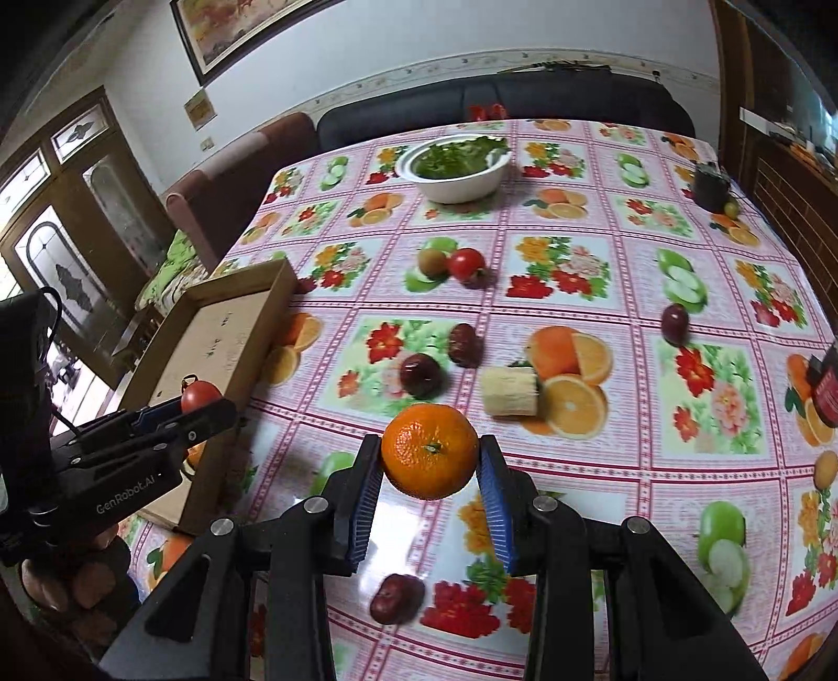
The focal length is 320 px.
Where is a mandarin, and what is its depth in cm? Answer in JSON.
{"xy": [430, 457], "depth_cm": 10.3}
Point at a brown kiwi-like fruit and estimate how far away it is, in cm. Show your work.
Position in the image: (431, 261)
Opposite edges: (433, 248), (433, 281)
Span in the image = 281 - 248 = 33 px
Actual span ≈ 3.0 cm
Distance from the camera = focal length * actual span / span in the image = 320 * 3.0 / 33 = 29.1 cm
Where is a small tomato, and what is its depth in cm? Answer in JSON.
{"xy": [466, 263], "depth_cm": 26.0}
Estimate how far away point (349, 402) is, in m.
0.233
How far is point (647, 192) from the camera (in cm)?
31.7
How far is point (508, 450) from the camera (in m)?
0.183
